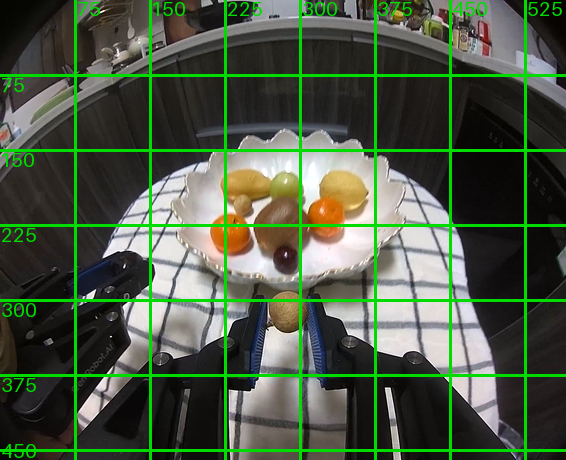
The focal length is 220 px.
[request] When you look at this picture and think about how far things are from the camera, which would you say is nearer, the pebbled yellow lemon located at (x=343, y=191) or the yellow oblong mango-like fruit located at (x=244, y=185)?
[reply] The pebbled yellow lemon.
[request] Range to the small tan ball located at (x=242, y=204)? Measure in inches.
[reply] Roughly 11.4 in.
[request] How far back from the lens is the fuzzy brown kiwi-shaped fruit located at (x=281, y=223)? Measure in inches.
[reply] Roughly 9.1 in.
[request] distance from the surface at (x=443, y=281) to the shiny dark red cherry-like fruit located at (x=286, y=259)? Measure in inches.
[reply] Roughly 7.9 in.
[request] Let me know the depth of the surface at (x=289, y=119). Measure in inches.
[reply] Roughly 26.7 in.
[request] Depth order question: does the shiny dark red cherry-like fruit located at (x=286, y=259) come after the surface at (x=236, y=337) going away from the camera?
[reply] Yes.
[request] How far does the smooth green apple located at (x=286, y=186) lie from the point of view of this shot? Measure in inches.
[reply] Roughly 11.2 in.
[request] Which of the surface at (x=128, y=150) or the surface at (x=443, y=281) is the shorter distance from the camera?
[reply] The surface at (x=443, y=281).
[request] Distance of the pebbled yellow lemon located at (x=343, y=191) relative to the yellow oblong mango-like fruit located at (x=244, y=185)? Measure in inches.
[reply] Roughly 5.5 in.
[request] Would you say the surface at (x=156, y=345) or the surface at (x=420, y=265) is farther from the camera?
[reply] The surface at (x=420, y=265).
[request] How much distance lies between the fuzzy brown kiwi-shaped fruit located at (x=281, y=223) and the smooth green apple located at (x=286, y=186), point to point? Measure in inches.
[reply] Roughly 3.0 in.
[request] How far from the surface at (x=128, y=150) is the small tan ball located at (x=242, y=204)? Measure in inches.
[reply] Roughly 37.5 in.
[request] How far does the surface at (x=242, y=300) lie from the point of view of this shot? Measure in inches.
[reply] Roughly 9.0 in.
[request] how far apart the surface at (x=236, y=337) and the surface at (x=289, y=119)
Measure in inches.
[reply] Roughly 29.9 in.
